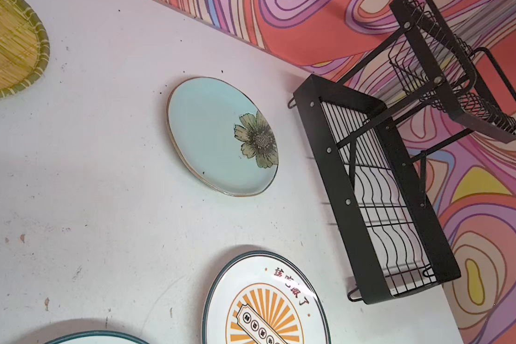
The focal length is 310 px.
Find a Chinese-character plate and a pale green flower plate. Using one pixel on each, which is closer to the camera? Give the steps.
Chinese-character plate: pixel (267, 340), depth ≈ 39.8 cm
Pale green flower plate: pixel (220, 132), depth ≈ 49.7 cm
Comparison: 39.8 < 49.7
Closer: Chinese-character plate
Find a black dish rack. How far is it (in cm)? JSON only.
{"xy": [400, 254], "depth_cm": 62.1}
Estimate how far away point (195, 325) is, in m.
0.356
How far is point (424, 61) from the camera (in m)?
0.432
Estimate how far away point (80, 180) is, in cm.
34.8
